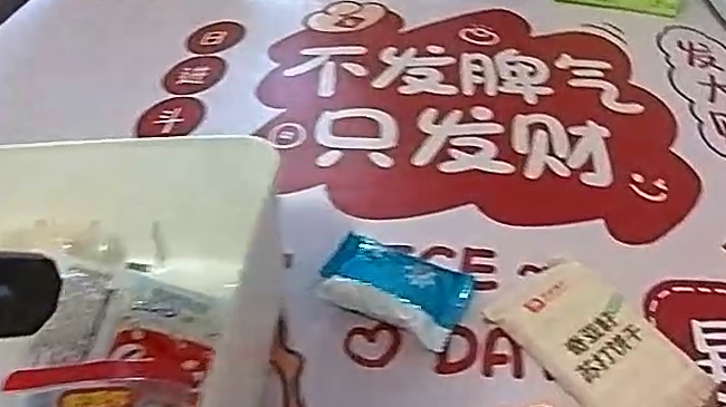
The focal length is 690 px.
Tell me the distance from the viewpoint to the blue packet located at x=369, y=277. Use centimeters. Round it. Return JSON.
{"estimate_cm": 35}
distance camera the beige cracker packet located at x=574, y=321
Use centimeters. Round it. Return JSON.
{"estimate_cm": 32}
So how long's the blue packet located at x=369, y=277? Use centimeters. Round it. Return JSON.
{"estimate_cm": 8}
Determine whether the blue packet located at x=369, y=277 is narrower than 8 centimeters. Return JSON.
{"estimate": true}
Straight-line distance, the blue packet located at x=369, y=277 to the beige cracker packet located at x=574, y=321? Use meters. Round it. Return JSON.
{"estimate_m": 0.11}
